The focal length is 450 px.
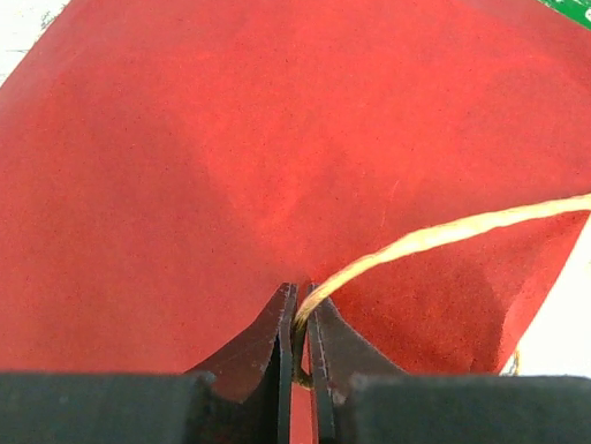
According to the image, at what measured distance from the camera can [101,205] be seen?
168mm

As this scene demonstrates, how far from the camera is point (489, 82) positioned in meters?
0.174

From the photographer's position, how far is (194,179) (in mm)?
165

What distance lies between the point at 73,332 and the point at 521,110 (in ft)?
0.611

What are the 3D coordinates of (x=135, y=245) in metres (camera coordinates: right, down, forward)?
(-0.058, 0.008, 0.164)

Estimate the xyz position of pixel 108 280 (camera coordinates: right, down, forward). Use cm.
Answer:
(-6.7, 2.1, 16.3)

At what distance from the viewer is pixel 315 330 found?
103 millimetres

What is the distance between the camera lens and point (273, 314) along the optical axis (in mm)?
113

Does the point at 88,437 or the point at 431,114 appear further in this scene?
the point at 431,114

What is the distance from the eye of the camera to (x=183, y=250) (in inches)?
6.35

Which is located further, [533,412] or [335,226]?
[335,226]

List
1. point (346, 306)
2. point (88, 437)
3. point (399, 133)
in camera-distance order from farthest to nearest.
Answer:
1. point (399, 133)
2. point (346, 306)
3. point (88, 437)

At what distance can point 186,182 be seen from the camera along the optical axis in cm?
16.5

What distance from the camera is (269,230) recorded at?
0.523ft

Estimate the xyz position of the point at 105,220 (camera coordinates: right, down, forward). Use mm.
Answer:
(-70, 0, 167)

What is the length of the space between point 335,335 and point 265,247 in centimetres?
6.6

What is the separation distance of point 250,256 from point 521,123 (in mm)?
113

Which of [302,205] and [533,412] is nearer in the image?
[533,412]

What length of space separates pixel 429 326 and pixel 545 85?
106mm

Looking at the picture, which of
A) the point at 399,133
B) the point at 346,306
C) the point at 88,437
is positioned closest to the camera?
the point at 88,437

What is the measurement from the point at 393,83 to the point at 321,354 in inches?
4.93

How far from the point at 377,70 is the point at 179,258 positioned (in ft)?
0.348

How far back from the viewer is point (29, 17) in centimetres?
35.2
